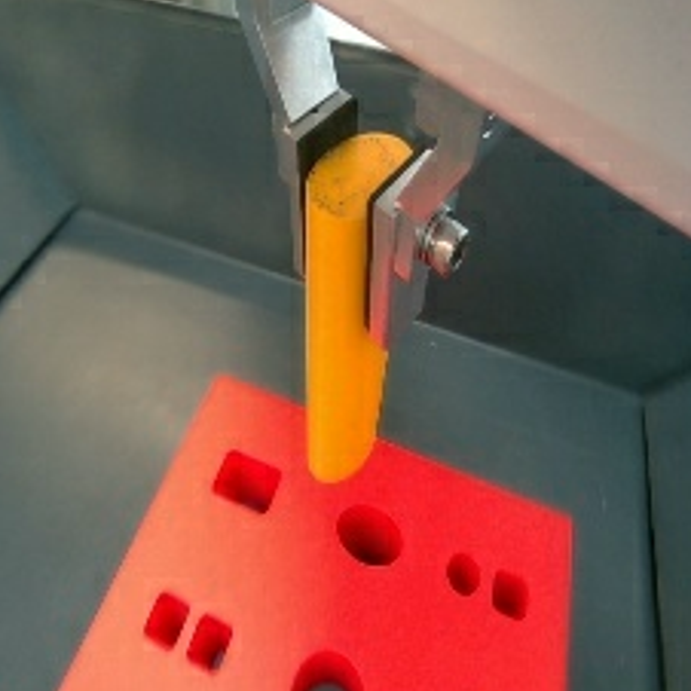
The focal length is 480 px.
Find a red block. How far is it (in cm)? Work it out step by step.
Pixel: (438, 597)
Edge pixels: (117, 576), (570, 576)
Span in pixels = 570 - 117 = 453 px
Actual span: about 24.3 cm
Depth = focal length * actual span / span in pixels = 480 * 24.3 / 453 = 25.7 cm
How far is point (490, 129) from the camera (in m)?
0.097
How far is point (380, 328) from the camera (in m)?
0.134
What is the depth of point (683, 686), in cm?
26.5
